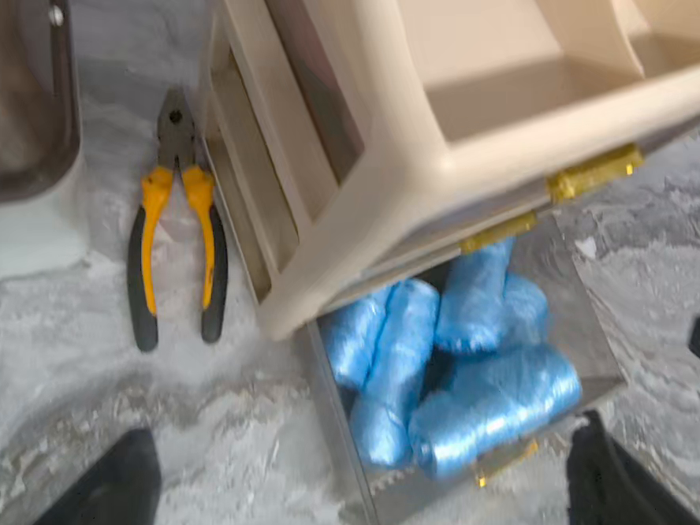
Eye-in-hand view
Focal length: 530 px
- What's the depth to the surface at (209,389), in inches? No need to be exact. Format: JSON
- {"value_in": 13}
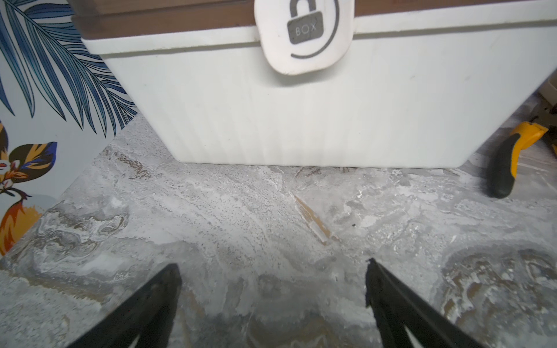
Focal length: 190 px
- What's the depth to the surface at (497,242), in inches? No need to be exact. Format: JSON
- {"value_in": 6}
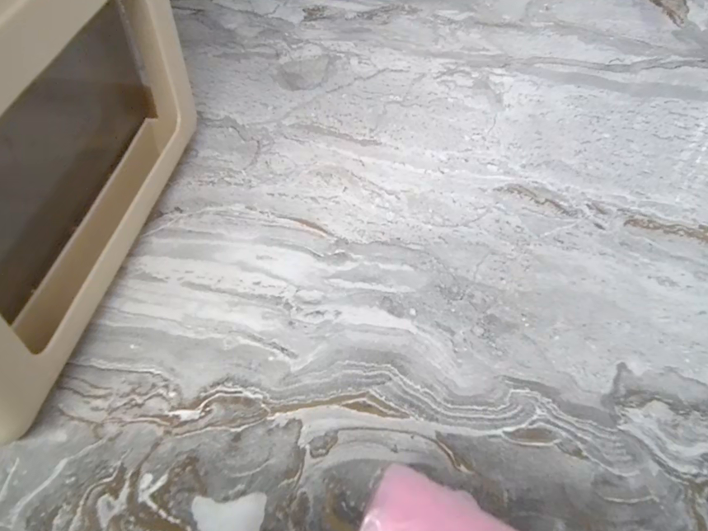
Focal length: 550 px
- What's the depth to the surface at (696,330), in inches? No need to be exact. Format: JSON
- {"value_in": 8}
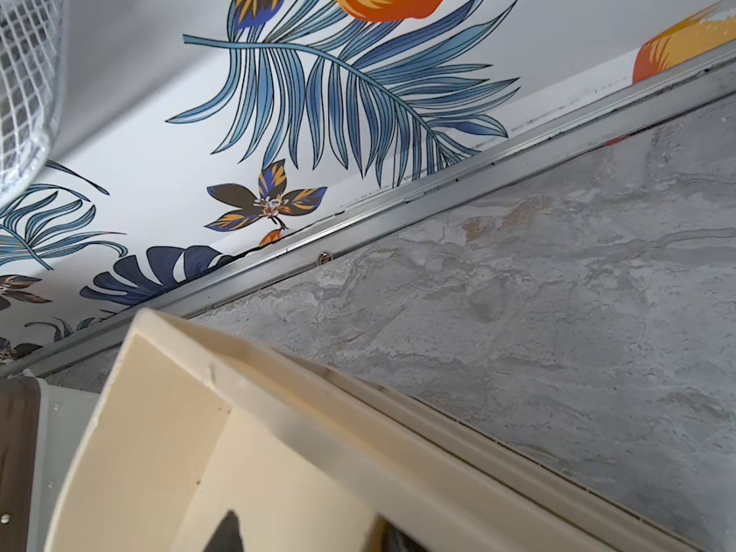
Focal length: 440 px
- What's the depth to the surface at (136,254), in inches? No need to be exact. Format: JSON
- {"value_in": 19}
